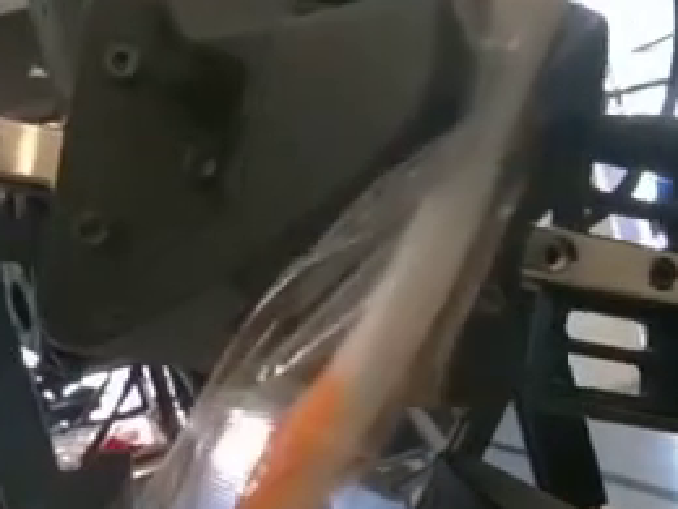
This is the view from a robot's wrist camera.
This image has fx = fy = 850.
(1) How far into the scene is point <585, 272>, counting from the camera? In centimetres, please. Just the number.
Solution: 15.9
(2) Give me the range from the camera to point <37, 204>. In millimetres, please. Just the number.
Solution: 139
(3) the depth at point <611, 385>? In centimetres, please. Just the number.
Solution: 17.3
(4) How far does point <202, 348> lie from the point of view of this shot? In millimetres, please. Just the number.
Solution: 121
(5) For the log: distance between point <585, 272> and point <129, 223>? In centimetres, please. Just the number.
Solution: 8.4
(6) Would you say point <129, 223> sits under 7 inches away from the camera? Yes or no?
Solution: Yes.
